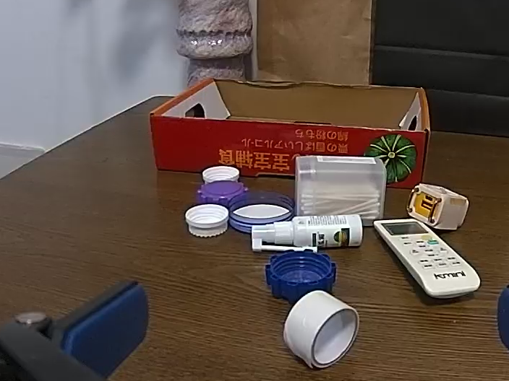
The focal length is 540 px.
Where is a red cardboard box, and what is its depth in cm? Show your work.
Pixel: (249, 125)
Opposite edges: (151, 124), (427, 139)
Size in pixels = √((427 - 151)² + (139 - 124)²) = 276 px
Actual size ≈ 32.7 cm
Depth = focal length × actual size / size in pixels = 540 × 32.7 / 276 = 64.0 cm
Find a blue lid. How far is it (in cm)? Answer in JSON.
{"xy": [293, 271], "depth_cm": 42.6}
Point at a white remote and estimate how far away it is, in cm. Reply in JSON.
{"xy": [437, 268], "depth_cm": 40.7}
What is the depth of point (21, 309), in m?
0.36
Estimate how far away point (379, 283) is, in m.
0.43
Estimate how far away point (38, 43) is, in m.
1.08
